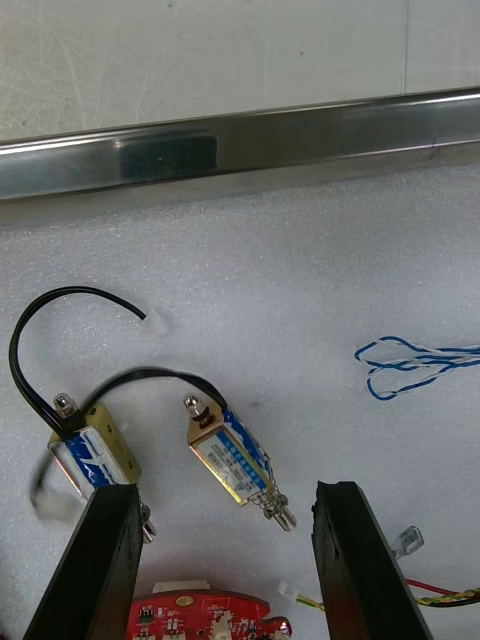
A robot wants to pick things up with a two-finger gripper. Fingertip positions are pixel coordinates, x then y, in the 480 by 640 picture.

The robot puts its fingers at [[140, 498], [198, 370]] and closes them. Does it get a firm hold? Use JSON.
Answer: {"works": false, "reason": "slips"}

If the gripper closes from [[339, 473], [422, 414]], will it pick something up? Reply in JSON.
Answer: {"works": false, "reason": "misses"}

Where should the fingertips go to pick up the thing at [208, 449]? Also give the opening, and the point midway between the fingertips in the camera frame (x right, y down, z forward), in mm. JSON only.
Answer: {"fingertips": [[214, 501], [300, 439]], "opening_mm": 38, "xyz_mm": [9, 56, 138]}

